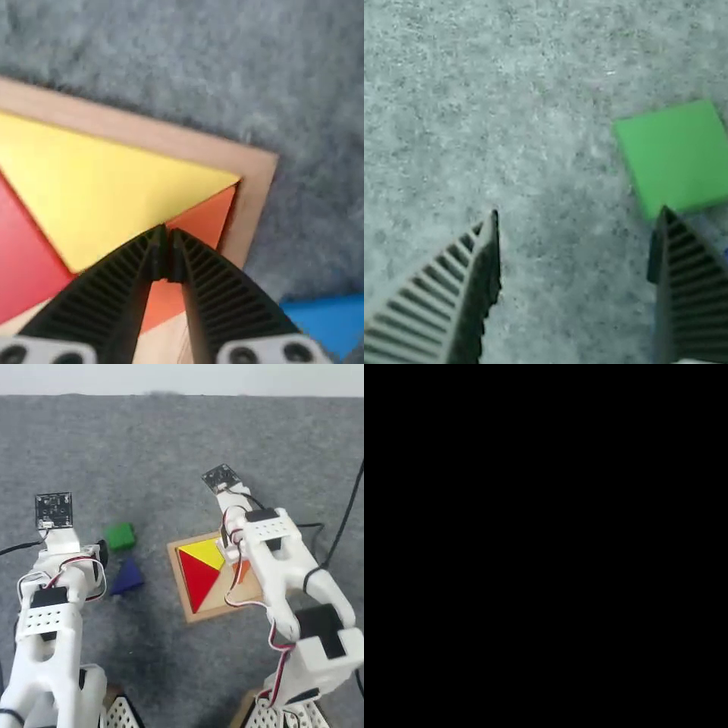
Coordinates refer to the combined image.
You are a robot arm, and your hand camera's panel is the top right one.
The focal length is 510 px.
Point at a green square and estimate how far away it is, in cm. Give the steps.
Location: (681, 159)
Endpoints: (664, 109), (698, 209)
Apparent span = sqrt((698 - 664)**2 + (209 - 109)**2) = 106 px
Physical span ~ 3.5 cm
Depth = focal length * physical span / apparent span = 510 * 3.5 / 106 = 16.8 cm
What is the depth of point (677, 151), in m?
0.17
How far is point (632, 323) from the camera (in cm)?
16.2
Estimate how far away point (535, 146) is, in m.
0.18
